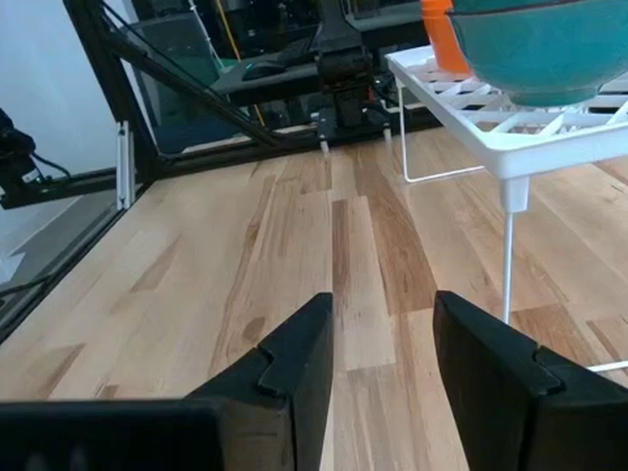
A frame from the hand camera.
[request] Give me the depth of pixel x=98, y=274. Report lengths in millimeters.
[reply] About 507 mm.
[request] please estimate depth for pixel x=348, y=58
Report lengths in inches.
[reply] It's about 25.6 in away.
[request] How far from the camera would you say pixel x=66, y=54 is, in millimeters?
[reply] 3006 mm from the camera.
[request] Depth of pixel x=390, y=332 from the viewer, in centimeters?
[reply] Roughly 31.4 cm from the viewpoint.
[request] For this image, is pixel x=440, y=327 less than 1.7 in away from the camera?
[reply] no
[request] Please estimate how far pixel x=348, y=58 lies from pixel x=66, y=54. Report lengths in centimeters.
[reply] Around 308.3 cm.
